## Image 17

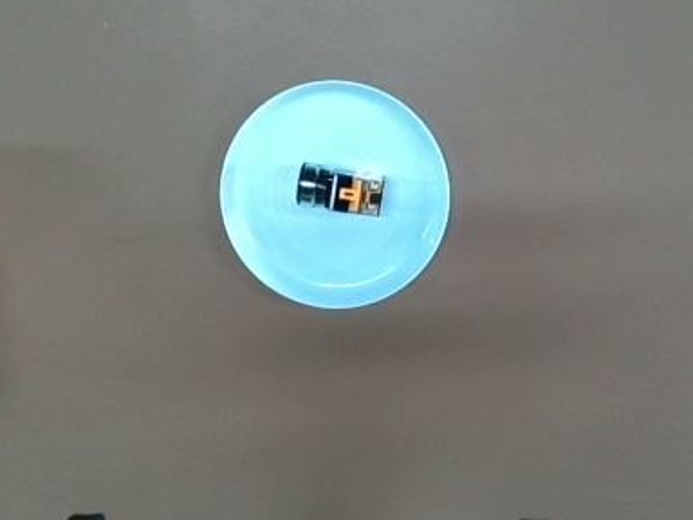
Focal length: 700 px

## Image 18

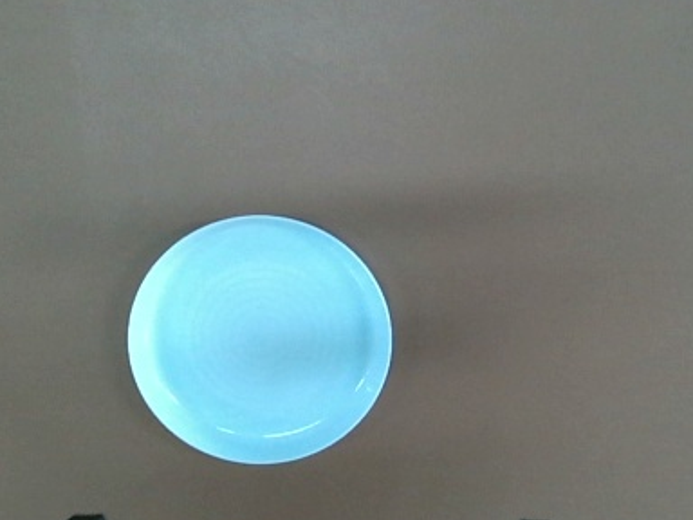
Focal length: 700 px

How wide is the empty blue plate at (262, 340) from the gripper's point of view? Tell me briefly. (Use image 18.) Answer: 7.3 inches or so.
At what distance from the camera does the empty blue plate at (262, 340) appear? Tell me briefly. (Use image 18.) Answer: About 20.0 inches.
